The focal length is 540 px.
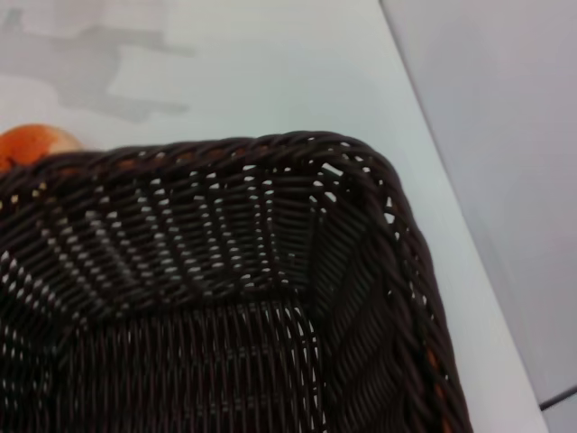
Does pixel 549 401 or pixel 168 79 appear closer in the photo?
pixel 549 401

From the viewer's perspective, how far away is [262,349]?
1.135 ft

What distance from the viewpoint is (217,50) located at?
1.551ft

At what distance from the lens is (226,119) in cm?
43.0

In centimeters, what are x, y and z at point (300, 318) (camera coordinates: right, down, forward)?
(0.4, 6.6, 35.6)

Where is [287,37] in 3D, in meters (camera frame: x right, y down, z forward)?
(-0.007, -0.164, 0.497)

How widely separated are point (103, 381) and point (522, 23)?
34.4 cm

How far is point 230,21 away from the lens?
1.633ft

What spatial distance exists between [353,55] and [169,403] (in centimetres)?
33.4

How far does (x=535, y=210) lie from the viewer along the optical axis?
1.122ft

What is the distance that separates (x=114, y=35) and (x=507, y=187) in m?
0.338

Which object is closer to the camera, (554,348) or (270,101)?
(554,348)

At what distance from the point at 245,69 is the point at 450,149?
0.183 meters

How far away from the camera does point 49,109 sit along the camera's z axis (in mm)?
413

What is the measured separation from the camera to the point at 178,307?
358 mm

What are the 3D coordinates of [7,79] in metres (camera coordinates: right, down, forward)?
(-0.221, -0.106, 0.425)

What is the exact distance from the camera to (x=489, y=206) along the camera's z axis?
1.252 feet

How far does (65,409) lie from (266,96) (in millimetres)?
271

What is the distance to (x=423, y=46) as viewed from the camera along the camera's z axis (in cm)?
46.7

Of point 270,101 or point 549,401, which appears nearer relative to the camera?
point 549,401

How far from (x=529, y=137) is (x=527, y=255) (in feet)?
0.245
